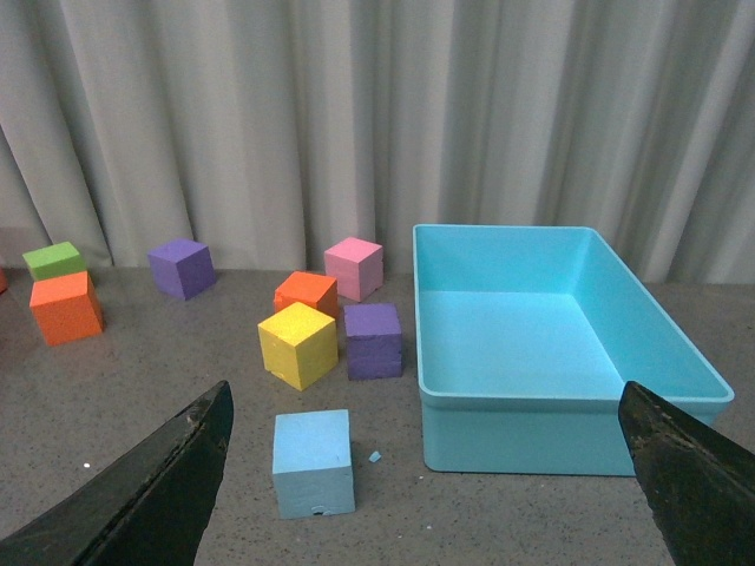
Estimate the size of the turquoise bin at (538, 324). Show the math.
Actual size ≈ 27.5 cm
Edges: (418, 350), (696, 350)
Apparent size = 696 - 418 = 278 px
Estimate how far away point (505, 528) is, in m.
0.364
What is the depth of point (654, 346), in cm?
45.0
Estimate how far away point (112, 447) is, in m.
0.436
